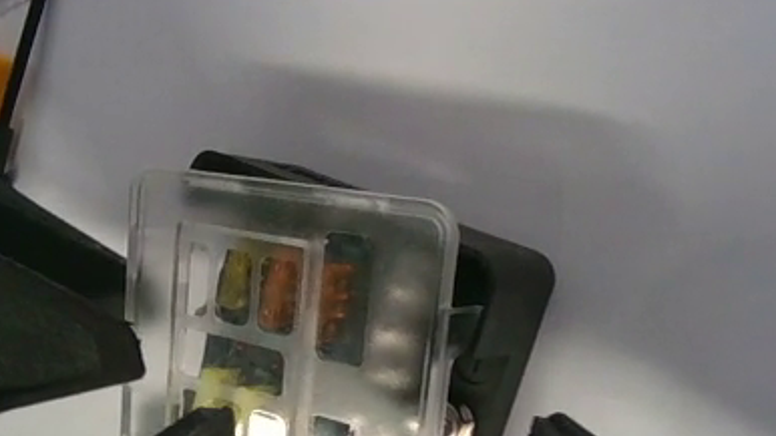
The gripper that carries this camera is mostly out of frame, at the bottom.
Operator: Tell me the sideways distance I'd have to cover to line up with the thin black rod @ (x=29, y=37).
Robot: Around 12.4 cm to the left.
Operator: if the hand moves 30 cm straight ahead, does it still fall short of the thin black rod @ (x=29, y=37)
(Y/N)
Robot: N
